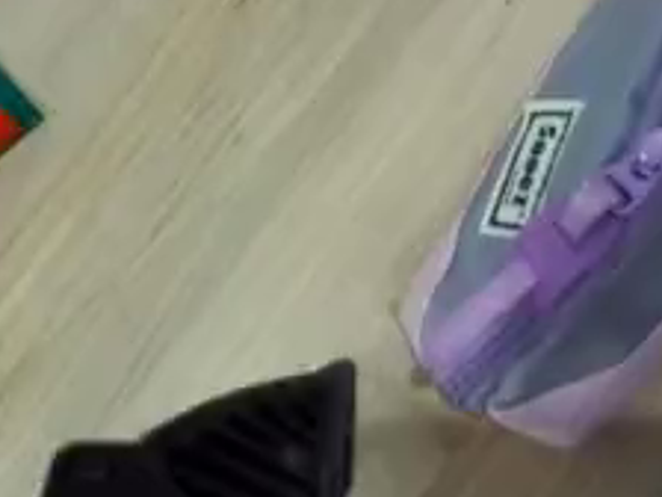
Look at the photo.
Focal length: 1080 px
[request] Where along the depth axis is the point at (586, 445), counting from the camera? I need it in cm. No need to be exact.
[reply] About 32 centimeters
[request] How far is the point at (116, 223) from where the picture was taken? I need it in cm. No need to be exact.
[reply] About 35 centimeters
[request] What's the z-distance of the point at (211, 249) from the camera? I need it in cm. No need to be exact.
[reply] About 35 centimeters
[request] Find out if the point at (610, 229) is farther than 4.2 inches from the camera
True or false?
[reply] True
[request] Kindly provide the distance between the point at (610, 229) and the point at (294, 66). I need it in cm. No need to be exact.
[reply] About 15 centimeters
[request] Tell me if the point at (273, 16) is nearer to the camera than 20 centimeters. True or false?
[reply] False
